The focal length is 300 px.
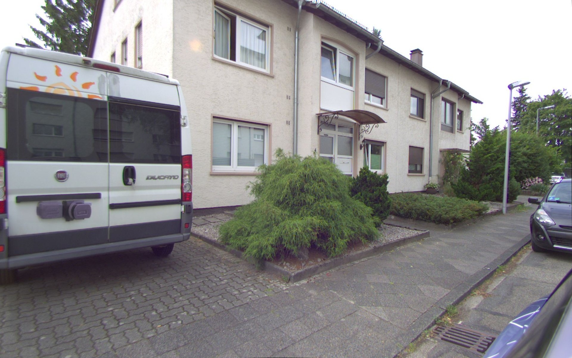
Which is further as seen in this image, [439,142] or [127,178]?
[439,142]

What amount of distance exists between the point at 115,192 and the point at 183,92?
1.49m

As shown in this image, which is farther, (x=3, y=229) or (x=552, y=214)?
(x=552, y=214)

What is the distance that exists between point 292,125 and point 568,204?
6548 mm

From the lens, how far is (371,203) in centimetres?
622

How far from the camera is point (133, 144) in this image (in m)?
3.47

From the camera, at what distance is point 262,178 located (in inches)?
204

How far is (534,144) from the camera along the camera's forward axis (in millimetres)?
20917

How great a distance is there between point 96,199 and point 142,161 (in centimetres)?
63

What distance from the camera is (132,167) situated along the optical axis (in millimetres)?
3502

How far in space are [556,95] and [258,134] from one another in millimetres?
43976

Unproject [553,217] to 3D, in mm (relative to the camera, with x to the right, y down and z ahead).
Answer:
(5124, 761, 5579)

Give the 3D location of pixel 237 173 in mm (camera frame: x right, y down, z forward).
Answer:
(-1195, -57, 7866)

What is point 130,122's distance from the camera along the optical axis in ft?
11.4

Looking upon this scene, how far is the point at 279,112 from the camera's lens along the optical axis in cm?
875

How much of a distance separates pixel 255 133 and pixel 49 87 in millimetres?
5688

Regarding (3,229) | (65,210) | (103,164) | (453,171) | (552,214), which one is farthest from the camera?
(453,171)

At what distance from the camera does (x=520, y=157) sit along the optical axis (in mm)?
20485

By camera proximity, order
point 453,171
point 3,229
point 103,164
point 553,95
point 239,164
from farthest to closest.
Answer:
point 553,95
point 453,171
point 239,164
point 103,164
point 3,229

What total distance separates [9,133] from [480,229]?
9.14 m

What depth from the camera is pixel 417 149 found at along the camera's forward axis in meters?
15.1

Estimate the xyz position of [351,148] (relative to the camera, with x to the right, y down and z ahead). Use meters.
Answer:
(2.49, -0.93, 10.58)

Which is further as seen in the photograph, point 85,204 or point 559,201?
point 559,201
